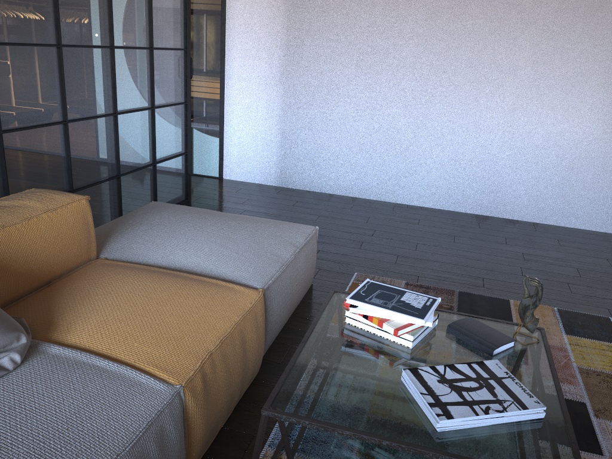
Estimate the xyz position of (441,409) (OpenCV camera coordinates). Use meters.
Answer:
(0.34, 0.44, 1.33)

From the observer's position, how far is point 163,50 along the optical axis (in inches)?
140

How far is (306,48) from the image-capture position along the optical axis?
4584mm

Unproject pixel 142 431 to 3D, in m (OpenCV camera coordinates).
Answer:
(-0.40, 0.49, 1.30)

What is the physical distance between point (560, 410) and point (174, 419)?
103 cm

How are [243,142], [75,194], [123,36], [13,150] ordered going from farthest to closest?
[243,142]
[123,36]
[13,150]
[75,194]

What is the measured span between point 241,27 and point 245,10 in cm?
15

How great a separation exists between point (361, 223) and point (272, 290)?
2.01m

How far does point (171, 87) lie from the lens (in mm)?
3716

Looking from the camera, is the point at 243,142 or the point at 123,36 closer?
the point at 123,36

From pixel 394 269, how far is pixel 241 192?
192 centimetres

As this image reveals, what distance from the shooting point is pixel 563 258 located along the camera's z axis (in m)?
3.70

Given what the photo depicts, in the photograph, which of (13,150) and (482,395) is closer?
(482,395)

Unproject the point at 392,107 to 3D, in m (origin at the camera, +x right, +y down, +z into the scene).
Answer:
(0.74, -1.07, 4.54)

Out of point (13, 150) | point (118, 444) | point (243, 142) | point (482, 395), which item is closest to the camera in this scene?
point (118, 444)

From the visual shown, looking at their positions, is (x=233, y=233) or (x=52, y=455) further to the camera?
(x=233, y=233)

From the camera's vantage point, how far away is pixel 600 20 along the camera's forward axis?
393cm

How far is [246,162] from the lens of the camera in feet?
16.6

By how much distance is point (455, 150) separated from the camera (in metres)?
4.50

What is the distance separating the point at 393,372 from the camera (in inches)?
60.0

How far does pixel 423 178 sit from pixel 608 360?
2.48m

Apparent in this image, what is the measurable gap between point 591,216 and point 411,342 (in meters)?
3.41

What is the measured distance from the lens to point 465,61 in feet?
14.0
